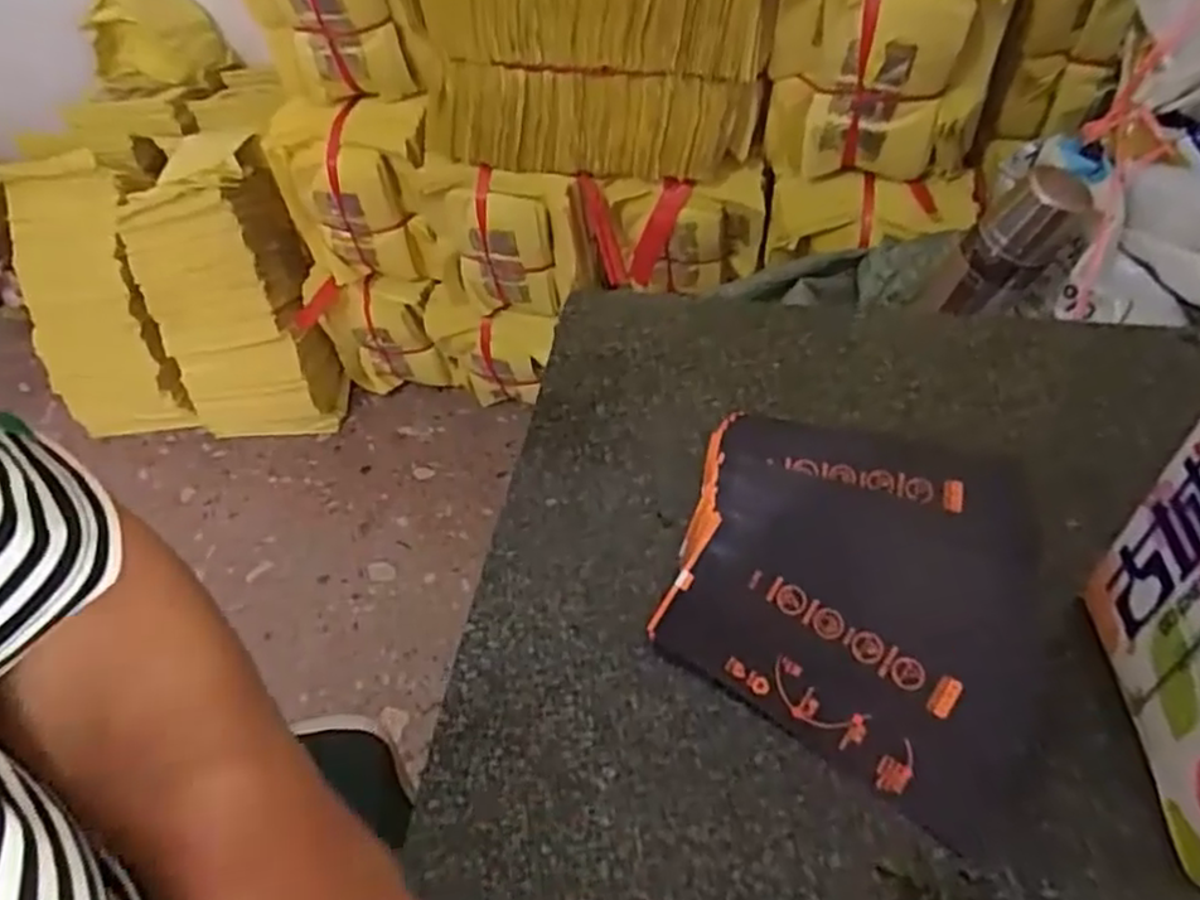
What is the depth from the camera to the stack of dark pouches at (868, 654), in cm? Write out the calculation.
Opposite edges: (680, 552), (1042, 672)
True size across the view ≈ 15.4 cm
Size in the image = sqrt((1042 - 680)^2 + (672 - 552)^2) = 381 px
Focal length ≈ 800 px
Distance = focal length * true size / size in the image = 800 * 15.4 / 381 = 32.3 cm
